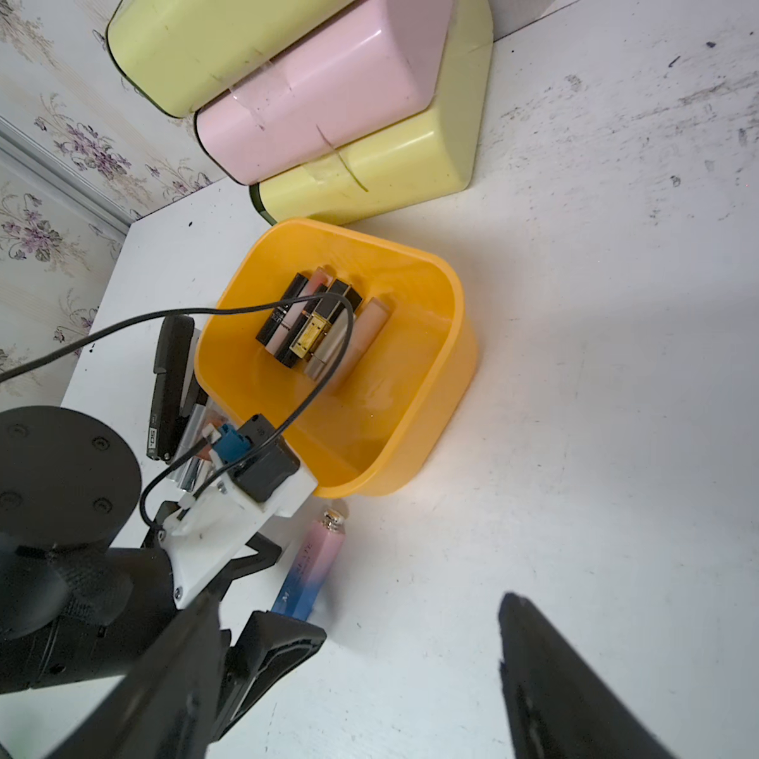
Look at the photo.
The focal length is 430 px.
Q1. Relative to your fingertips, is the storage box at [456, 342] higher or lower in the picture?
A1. Higher.

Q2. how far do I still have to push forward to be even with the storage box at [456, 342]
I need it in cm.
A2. 17.2 centimetres.

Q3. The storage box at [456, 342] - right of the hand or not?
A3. Yep.

